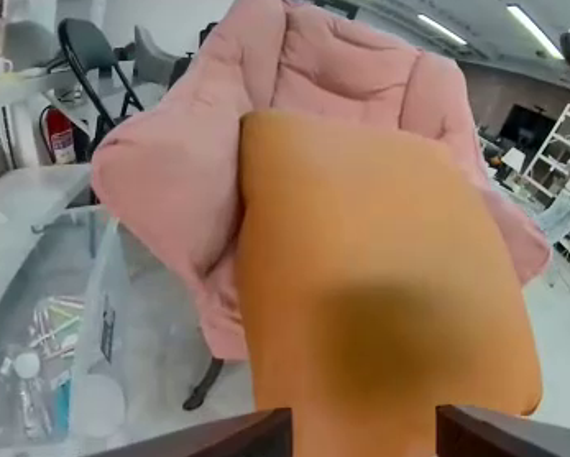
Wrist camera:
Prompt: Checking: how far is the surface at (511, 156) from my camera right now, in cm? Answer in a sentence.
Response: The distance between the lens and the surface at (511, 156) is 175.8cm.

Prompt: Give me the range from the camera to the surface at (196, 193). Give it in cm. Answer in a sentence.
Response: The camera sees the surface at (196, 193) at a depth of 26.3cm.

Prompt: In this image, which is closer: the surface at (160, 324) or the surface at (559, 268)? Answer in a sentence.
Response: Measured from the camera, the closer of the surface at (160, 324) and the surface at (559, 268) is the surface at (160, 324).

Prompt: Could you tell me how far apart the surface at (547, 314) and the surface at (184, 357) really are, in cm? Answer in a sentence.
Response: The estimated distance from the surface at (184, 357) to the surface at (547, 314) is 219.6cm.

